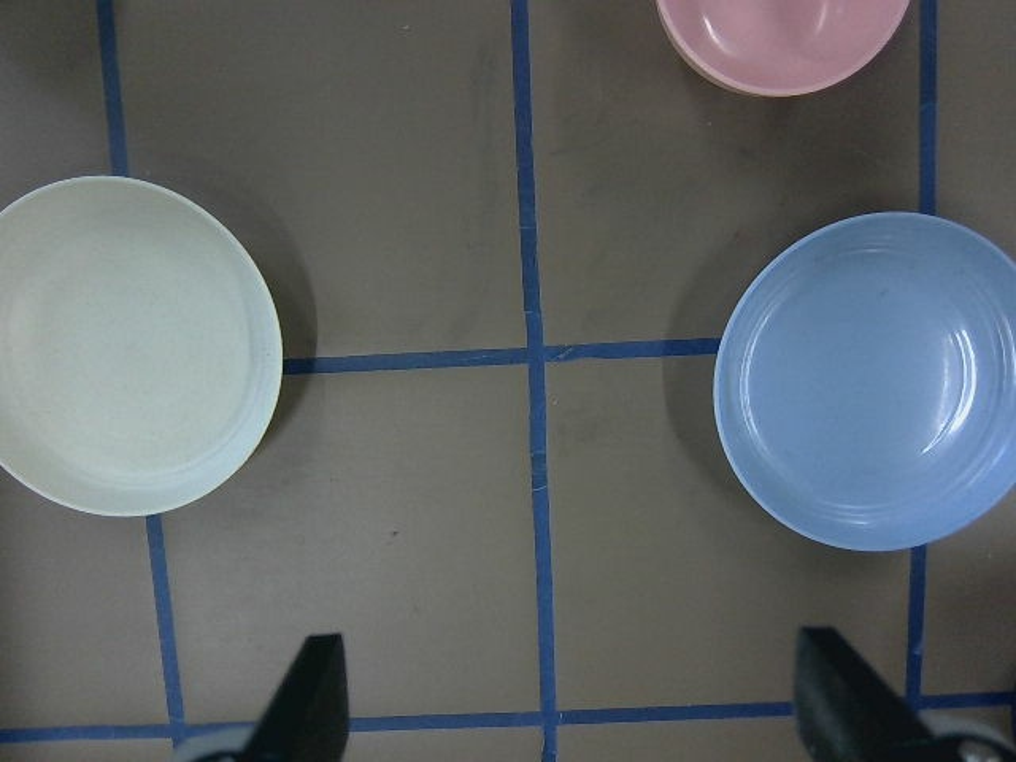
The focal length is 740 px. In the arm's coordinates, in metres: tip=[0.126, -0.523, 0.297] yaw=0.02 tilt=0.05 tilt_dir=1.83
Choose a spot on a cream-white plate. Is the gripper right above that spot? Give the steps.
Cream-white plate: pixel (126, 343)
Spot straight below the gripper: (538, 444)
Gap right in the image ~ -0.252 m
Gap up in the image ~ 0.069 m
Image right, in the arm's axes = (cos(yaw), sin(yaw)) = (cos(0.02), sin(0.02)) = (1.000, 0.020)
Image up, in the arm's axes = (-sin(yaw), cos(yaw)) = (-0.020, 1.000)
Move = gap right * image right + gap up * image up = -0.252 * (1.000, 0.020) + 0.069 * (-0.020, 1.000) = (-0.253, 0.064) m
Goal = tip + move = (0.126, -0.523) + (-0.253, 0.064) = (-0.127, -0.459) m
Length of the move = sqrt((-0.253)**2 + 0.064**2) = 0.261 m
Lined up (within 0.02 m)? 0.261 >= 0.02, so no
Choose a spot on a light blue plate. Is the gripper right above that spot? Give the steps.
Light blue plate: pixel (867, 383)
Spot straight below the gripper: (538, 444)
Gap right in the image ~ 0.202 m
Gap up in the image ~ 0.034 m
Image right, in the arm's axes = (cos(yaw), sin(yaw)) = (cos(0.02), sin(0.02)) = (1.000, 0.020)
Image up, in the arm's axes = (-sin(yaw), cos(yaw)) = (-0.020, 1.000)
Move = gap right * image right + gap up * image up = 0.202 * (1.000, 0.020) + 0.034 * (-0.020, 1.000) = (0.201, 0.038) m
Goal = tip + move = (0.126, -0.523) + (0.201, 0.038) = (0.327, -0.485) m
Length of the move = sqrt(0.201**2 + 0.038**2) = 0.205 m
Lined up (within 0.02 m)? 0.205 >= 0.02, so no
